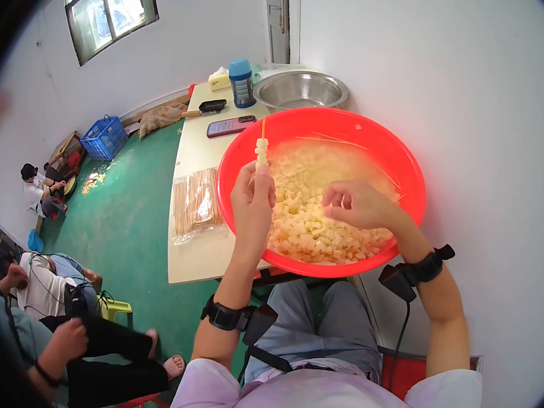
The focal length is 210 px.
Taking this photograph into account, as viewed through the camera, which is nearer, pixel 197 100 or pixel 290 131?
pixel 290 131

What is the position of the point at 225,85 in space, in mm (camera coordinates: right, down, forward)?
(-235, -552, 851)

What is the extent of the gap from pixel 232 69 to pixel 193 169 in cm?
39.2

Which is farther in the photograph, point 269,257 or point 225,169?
point 225,169

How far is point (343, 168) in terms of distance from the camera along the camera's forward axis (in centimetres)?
44.7

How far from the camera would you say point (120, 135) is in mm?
1975

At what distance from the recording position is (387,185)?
0.41 meters

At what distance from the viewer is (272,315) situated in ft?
0.86

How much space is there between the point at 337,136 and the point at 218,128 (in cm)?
40.0

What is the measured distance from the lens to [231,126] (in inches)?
25.86

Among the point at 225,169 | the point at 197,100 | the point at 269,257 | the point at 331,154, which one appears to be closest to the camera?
the point at 269,257

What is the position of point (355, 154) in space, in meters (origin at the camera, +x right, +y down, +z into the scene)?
(0.199, -0.120, 0.465)

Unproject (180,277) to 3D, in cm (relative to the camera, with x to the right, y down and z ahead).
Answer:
(-20.6, 16.2, 41.3)

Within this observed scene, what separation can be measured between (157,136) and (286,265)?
2.43 meters

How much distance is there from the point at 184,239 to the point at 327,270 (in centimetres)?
32.2

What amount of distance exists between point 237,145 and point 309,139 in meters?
0.19

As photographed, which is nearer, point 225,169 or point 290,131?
point 225,169

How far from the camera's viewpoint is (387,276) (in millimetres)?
251

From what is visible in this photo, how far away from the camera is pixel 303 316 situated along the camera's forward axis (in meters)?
0.57

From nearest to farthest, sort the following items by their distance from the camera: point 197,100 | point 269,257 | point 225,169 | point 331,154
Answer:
point 269,257 → point 225,169 → point 331,154 → point 197,100

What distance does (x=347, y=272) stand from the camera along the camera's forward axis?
0.850 ft

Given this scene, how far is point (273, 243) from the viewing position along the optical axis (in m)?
0.35

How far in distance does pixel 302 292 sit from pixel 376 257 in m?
0.44
